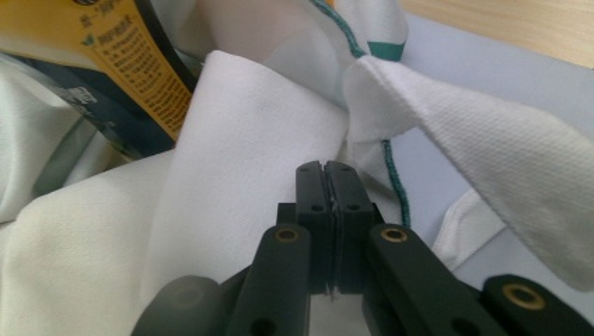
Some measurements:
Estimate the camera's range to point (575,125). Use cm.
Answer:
I'd say 16.7 centimetres.
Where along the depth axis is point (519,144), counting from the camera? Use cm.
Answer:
6.4 centimetres from the camera.
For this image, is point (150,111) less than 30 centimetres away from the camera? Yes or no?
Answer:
yes
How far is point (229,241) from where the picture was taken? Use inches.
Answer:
Looks like 4.1 inches.
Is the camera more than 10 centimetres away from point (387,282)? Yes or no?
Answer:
no
